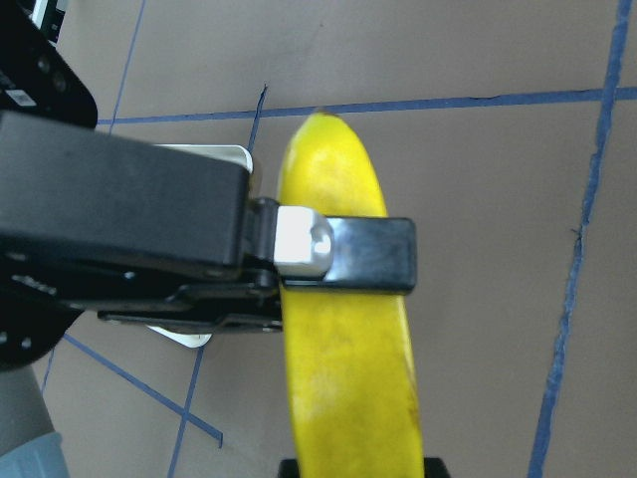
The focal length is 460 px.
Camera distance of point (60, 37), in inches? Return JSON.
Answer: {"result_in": 44.2}
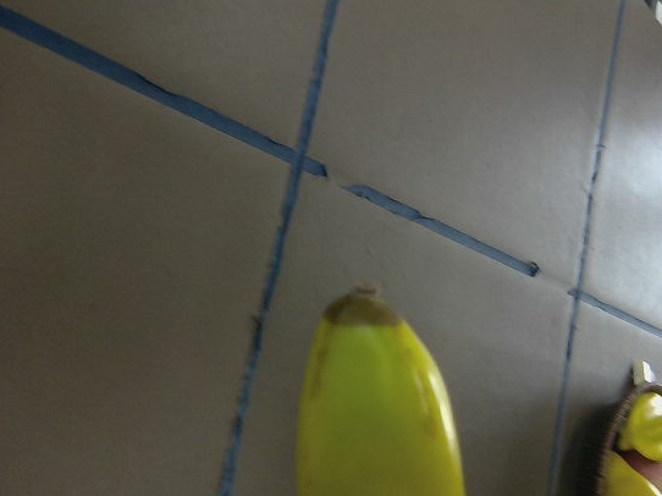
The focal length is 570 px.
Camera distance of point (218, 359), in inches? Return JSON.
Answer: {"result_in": 13.8}
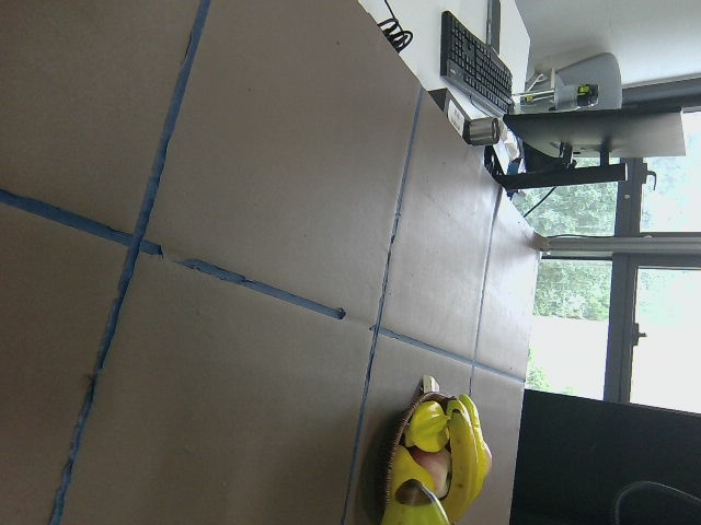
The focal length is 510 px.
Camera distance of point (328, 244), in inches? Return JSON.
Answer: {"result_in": 24.6}
